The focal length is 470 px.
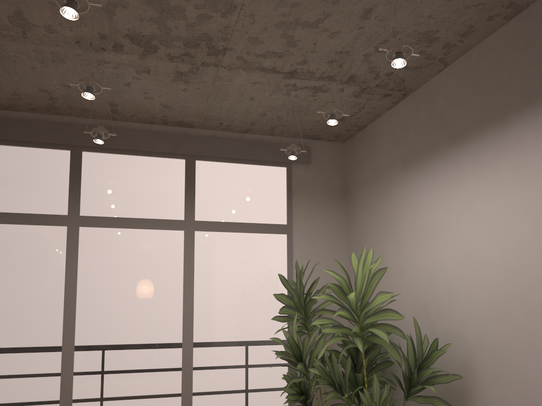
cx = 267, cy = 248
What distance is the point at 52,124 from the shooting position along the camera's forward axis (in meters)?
4.13

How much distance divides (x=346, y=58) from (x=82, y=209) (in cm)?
258

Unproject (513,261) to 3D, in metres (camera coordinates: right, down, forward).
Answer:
(1.43, 0.08, 2.71)

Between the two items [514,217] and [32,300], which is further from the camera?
[32,300]

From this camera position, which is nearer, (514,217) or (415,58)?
(514,217)

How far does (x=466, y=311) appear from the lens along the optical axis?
3.08 metres

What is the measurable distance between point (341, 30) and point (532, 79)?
113 centimetres

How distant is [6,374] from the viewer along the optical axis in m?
3.87

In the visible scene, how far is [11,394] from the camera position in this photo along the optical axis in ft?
12.7

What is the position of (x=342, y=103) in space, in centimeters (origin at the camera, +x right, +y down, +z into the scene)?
(63, -123, 397)

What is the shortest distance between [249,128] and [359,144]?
110 centimetres

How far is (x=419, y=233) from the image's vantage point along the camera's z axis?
361 centimetres

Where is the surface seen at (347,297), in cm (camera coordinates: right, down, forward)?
(51, 31, 296)

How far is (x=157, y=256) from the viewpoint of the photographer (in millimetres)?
4304

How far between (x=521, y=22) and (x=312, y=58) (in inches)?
49.9

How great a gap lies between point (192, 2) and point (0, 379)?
3284mm

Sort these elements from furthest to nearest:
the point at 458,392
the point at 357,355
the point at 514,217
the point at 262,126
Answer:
the point at 262,126
the point at 357,355
the point at 458,392
the point at 514,217

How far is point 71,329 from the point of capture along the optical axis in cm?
404

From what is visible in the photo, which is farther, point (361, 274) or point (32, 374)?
point (32, 374)

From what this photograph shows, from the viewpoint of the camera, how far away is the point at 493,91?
2895 millimetres

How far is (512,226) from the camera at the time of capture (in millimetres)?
2725

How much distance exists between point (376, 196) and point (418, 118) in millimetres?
848

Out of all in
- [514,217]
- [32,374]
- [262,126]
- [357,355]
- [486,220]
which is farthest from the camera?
[262,126]
